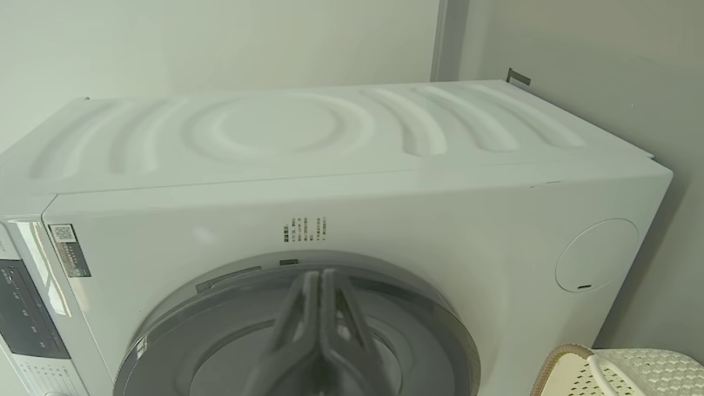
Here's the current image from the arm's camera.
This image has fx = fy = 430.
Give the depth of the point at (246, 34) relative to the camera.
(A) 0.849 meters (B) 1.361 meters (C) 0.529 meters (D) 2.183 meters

(A)

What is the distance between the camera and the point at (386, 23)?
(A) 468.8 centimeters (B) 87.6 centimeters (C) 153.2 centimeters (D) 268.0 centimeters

(B)

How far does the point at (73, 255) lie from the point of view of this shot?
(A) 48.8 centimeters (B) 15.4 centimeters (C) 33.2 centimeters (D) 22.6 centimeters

(C)

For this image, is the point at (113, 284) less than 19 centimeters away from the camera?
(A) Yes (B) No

(B)

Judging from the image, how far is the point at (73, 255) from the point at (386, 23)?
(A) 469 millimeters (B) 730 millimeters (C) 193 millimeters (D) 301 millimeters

(B)

